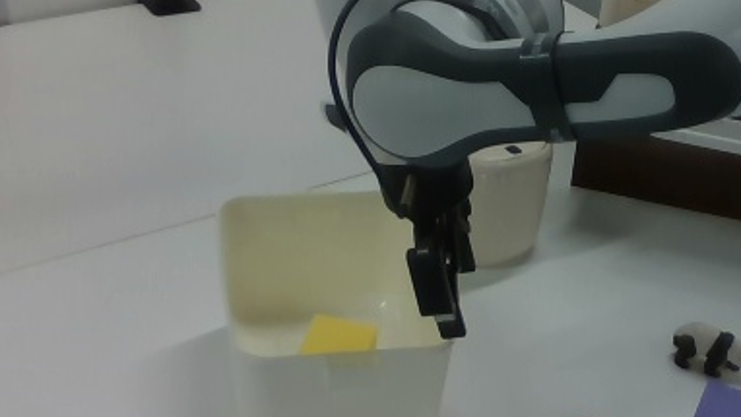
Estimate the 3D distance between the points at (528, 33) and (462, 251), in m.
0.30
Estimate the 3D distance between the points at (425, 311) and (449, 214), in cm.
8.5
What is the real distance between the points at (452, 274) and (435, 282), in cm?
3.3
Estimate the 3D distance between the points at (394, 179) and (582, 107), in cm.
25.3
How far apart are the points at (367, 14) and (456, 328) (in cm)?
27.9
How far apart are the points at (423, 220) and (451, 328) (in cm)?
9.8
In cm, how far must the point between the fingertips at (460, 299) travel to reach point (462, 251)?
4.7
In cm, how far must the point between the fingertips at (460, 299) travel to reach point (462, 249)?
4.8
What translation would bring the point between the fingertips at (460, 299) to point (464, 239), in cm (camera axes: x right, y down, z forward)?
0.3, -5.2, 1.5
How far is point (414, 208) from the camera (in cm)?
91.9
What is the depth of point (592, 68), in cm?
67.5
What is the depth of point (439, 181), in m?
0.91
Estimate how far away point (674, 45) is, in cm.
65.4
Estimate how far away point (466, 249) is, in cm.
103.9
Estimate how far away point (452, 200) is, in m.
0.92
